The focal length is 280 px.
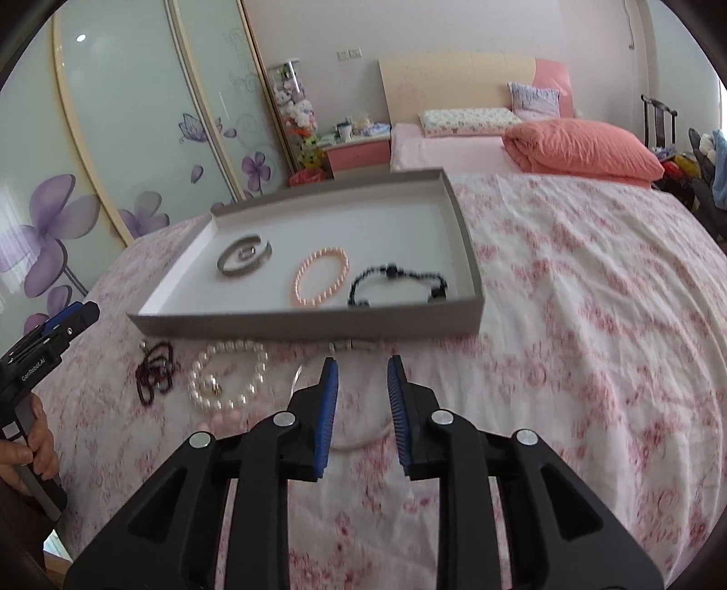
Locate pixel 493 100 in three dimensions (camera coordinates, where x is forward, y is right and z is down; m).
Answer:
(1.509, 0.943, -1.410)

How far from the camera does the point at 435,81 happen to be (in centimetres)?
151.0

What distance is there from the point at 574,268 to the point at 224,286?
0.327m

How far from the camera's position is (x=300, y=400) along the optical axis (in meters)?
0.087

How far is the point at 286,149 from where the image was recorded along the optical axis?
2.047 metres

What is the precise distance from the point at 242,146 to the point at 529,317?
186.8 cm

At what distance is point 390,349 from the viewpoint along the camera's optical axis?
17.4cm

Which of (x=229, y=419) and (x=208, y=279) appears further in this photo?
(x=208, y=279)

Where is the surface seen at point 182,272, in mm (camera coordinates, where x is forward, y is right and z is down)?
(303, -230, -28)

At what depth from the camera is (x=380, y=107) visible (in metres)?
1.770

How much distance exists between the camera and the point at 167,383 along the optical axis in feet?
0.599

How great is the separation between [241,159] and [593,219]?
1790mm

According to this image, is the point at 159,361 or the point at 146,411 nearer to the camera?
the point at 146,411

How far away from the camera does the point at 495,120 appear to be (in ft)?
4.337

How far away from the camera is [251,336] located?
0.195m

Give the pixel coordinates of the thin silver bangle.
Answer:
[354,442]

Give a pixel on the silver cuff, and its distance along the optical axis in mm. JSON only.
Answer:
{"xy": [243, 261], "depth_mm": 287}

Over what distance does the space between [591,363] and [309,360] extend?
0.182 metres

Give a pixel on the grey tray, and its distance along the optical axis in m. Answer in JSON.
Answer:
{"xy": [318, 324], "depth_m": 0.172}

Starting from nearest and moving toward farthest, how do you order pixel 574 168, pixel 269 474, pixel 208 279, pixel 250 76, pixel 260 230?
pixel 269 474 < pixel 208 279 < pixel 260 230 < pixel 574 168 < pixel 250 76
